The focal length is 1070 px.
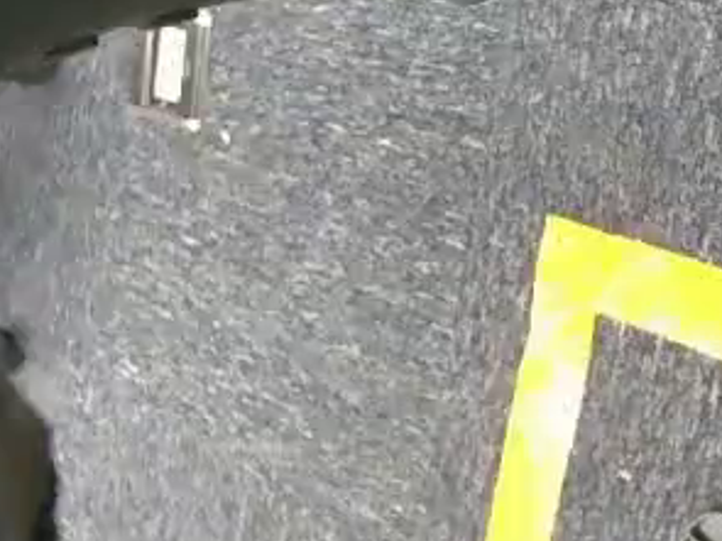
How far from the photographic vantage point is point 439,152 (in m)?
0.71

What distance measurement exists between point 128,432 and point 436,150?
408 mm

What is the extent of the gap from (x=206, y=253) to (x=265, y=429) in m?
0.15

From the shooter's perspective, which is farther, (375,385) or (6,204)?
(6,204)

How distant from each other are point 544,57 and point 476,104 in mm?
60

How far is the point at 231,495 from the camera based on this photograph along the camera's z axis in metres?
0.89

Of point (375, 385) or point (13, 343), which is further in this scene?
point (13, 343)

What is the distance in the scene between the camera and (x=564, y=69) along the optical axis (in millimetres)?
639

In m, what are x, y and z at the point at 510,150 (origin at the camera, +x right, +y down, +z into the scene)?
(0.095, -0.076, 0.673)

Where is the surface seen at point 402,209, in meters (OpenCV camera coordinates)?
(0.030, -0.042, 0.739)

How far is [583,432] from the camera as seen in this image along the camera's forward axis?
2.139 feet

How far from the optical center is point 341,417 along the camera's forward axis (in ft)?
2.61

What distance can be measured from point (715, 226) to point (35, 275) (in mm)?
679

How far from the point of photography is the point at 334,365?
79.6cm

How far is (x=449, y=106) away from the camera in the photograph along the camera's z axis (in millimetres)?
705

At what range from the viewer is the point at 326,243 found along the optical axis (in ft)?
2.60

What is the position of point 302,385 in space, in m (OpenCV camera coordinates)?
(-0.038, 0.083, 0.820)

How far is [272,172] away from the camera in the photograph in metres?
0.83

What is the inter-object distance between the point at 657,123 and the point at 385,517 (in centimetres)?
34.5

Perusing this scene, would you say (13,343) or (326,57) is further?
(13,343)

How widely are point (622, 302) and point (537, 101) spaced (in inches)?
5.38
